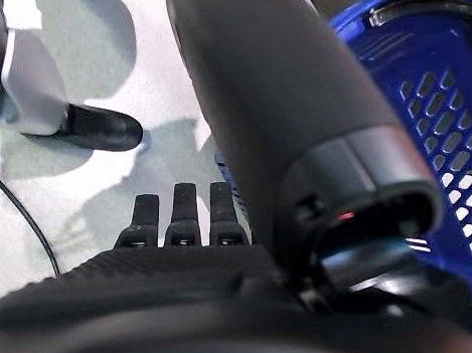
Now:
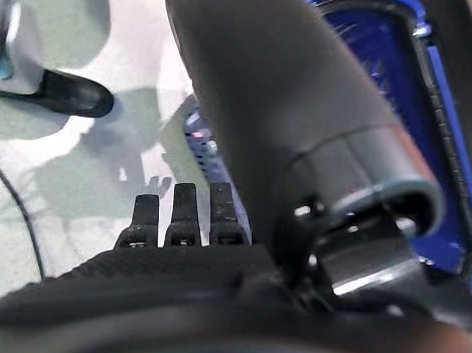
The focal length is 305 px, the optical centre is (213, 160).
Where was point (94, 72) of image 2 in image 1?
[121, 104]
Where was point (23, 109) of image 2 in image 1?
[50, 147]
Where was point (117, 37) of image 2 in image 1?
[144, 66]
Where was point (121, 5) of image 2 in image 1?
[147, 33]
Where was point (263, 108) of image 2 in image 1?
on the gripper
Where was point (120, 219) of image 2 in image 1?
hidden
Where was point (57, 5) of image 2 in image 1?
[83, 38]
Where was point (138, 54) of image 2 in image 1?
[166, 82]
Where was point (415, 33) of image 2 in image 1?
out of view
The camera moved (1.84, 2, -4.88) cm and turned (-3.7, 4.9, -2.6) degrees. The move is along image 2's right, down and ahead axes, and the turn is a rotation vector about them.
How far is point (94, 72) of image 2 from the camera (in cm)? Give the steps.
In image 1: (121, 104)
Lens distortion: small
Corrected for the turn = (121, 104) rotated by (3.7, -4.9, 2.6) degrees = (93, 76)
Disparity in y = 76 − 72 = 4 px, too small to triangulate
Depth ≈ 53.9 cm
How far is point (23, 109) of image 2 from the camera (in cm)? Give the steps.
In image 1: (50, 147)
Lens distortion: small
Corrected for the turn = (50, 147) rotated by (3.7, -4.9, 2.6) degrees = (15, 118)
Disparity in y = 118 − 109 = 9 px, too small to triangulate
Depth ≈ 50.7 cm
